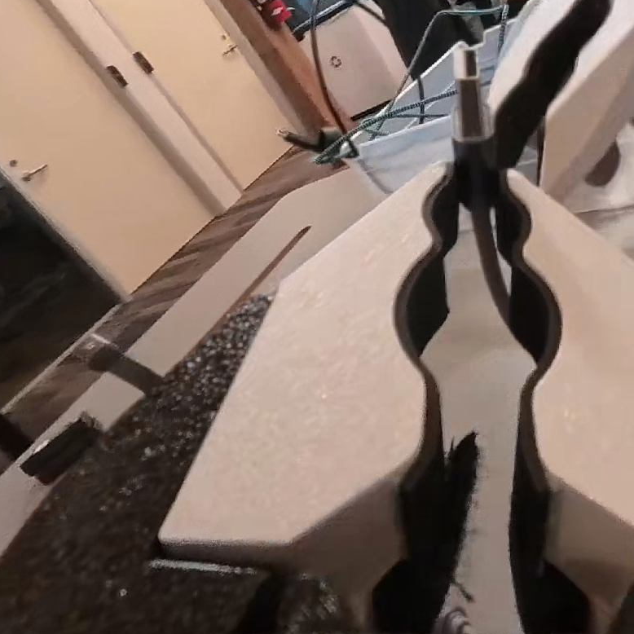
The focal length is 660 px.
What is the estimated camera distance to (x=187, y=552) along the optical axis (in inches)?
2.81

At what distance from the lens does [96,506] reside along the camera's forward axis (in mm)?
78

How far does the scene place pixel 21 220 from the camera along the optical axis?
424.4cm

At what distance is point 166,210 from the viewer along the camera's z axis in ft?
15.77

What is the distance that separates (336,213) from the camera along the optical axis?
0.78m
